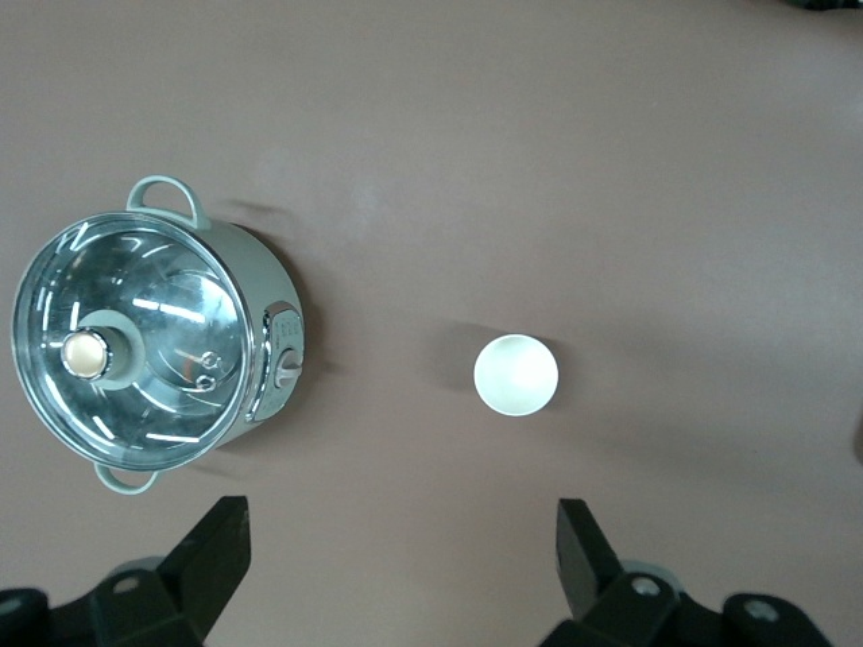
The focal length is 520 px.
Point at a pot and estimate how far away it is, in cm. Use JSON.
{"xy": [159, 343], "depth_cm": 52.6}
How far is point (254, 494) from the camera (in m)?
0.627
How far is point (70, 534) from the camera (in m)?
0.668
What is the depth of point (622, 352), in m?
0.552
